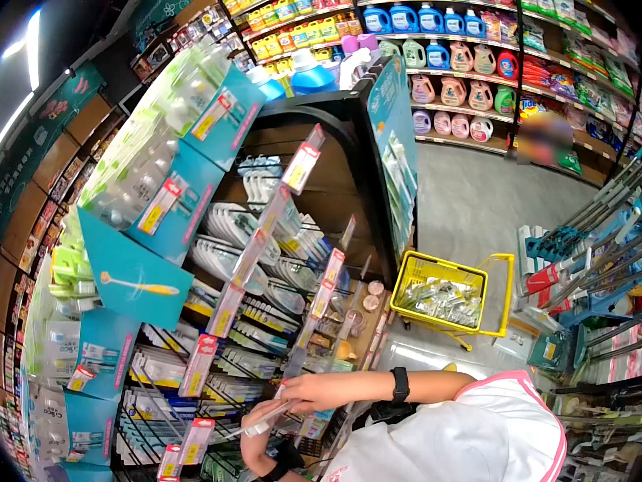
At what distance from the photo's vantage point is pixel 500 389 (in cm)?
22.6

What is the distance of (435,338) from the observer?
136.0 centimetres

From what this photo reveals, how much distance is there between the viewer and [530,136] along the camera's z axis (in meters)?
1.63

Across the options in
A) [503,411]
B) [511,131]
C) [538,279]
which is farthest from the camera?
[511,131]

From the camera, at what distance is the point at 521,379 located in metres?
0.23

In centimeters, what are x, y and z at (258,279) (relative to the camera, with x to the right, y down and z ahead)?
(-16.0, 9.7, 61.8)

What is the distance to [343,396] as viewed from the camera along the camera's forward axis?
325mm

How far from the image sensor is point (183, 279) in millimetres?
361

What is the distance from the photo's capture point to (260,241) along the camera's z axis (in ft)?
1.31

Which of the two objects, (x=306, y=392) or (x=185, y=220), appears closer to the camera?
(x=306, y=392)

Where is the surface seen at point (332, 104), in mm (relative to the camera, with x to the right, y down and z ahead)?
(24, -317, 512)

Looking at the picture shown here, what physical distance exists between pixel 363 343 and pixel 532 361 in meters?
1.23

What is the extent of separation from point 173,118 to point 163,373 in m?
0.54

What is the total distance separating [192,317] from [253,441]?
1.062ft

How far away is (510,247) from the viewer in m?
1.62

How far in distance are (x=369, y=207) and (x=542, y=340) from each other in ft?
5.22

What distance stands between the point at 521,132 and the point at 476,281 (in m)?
1.85

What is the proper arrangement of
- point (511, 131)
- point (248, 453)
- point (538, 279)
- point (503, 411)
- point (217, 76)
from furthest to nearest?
point (511, 131) > point (538, 279) > point (217, 76) > point (248, 453) > point (503, 411)

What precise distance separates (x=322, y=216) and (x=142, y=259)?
817mm

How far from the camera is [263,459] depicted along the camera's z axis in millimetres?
317

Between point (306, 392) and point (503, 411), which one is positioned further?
point (306, 392)

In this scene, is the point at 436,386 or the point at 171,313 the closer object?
the point at 436,386

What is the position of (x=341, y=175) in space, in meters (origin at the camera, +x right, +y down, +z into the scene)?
(0.070, -0.229, 0.850)
